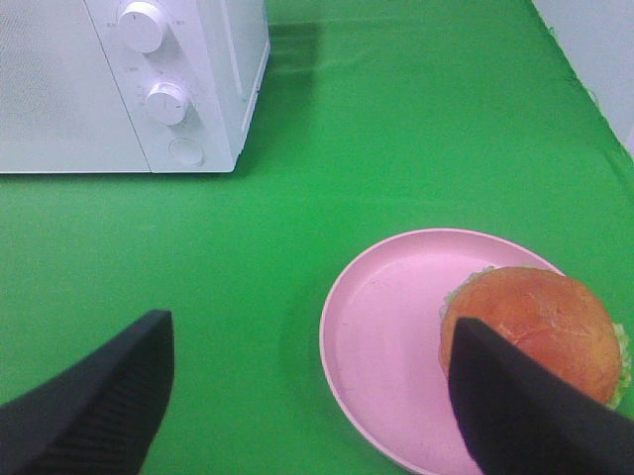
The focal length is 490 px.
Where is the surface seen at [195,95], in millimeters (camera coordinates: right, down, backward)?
(-116, -118, -473)

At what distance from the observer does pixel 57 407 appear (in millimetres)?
72

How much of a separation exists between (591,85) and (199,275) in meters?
0.524

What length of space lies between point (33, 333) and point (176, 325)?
0.121 meters

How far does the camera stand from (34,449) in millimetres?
60

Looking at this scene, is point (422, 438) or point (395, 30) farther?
point (395, 30)

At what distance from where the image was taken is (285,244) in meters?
0.472

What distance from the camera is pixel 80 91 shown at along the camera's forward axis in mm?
479

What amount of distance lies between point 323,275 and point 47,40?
0.321m

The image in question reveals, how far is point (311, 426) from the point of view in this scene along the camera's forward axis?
1.149ft

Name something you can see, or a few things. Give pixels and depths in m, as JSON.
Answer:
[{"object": "burger", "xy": [534, 328], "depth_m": 0.285}, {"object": "pink plate", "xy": [395, 336], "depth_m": 0.393}]

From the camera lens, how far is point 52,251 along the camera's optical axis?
48.5 centimetres

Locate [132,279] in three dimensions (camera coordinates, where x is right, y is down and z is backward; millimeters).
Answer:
(-169, 55, -454)

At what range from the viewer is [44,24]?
1.414 ft

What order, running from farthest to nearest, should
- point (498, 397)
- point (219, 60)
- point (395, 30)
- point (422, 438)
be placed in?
point (395, 30) → point (219, 60) → point (422, 438) → point (498, 397)

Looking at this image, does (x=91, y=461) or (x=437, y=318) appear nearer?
(x=91, y=461)

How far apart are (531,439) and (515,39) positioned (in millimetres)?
735

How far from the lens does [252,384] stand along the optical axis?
0.375 metres
